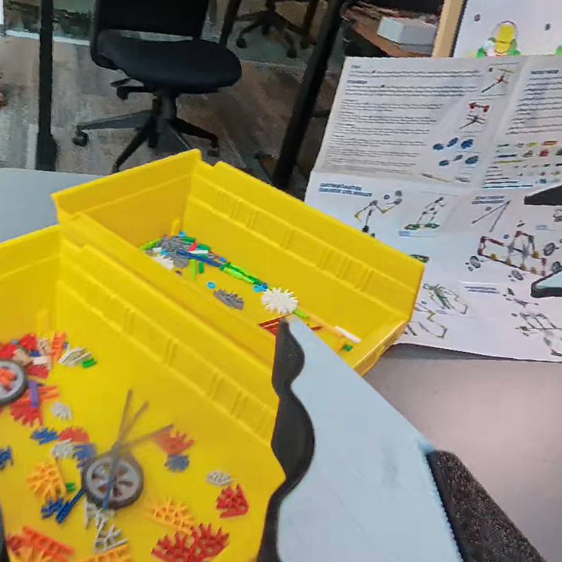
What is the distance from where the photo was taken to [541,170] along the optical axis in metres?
0.774

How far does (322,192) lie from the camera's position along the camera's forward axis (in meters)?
0.746

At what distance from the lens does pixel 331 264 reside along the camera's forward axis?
60.4cm

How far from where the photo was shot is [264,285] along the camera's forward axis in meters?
0.642

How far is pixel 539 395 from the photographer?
632mm

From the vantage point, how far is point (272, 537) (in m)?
0.073

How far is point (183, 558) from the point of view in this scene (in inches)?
13.32
